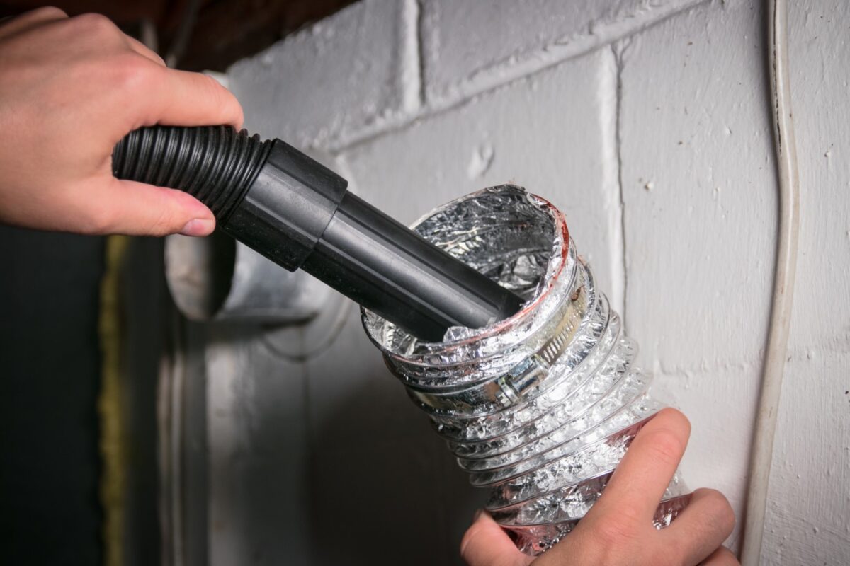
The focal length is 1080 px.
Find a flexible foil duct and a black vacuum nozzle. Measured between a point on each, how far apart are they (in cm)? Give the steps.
Flexible foil duct: at (528, 371), depth ≈ 50.2 cm
Black vacuum nozzle: at (316, 224), depth ≈ 48.7 cm
Offset across the image ≈ 11.8 cm
Depth offset = 50.2 - 48.7 = 1.5 cm
Distance = √(offset across the image² + depth offset²) = √(11.8² + 1.5²) = 11.9 cm
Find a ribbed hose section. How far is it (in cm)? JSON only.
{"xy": [194, 161], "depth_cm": 46.8}
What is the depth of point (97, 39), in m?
0.458
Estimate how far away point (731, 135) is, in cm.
57.8
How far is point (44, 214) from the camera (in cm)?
46.0
